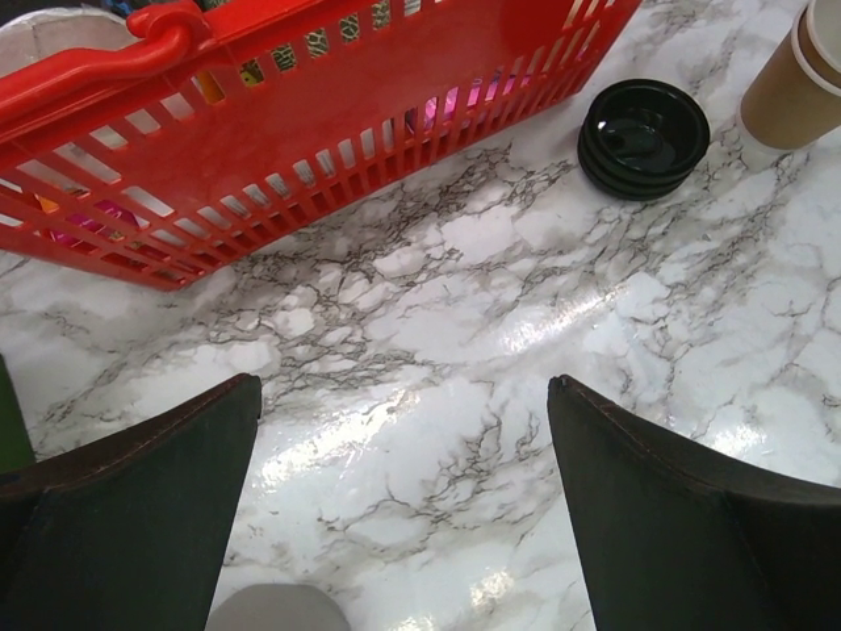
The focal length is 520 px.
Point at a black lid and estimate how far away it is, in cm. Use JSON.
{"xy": [644, 138], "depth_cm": 39.4}
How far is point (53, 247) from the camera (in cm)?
26.1
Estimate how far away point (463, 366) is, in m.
0.389
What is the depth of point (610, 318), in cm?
39.5
